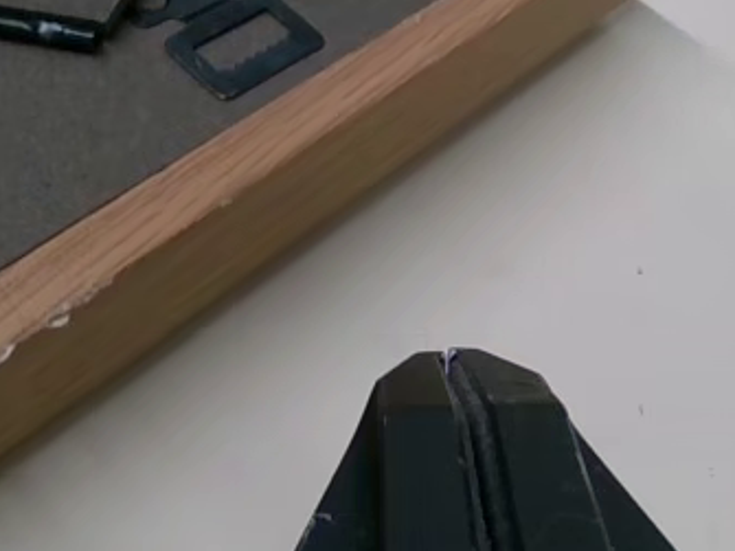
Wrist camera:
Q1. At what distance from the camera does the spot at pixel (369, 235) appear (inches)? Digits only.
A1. 5.8

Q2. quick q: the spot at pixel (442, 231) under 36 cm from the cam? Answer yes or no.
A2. Yes.

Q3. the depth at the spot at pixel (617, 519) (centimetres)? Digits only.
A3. 6.8

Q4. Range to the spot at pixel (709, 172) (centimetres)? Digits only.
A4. 16.3

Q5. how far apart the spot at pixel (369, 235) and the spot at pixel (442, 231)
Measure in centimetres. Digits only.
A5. 1.3

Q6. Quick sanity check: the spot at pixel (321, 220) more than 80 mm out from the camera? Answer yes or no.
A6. Yes.

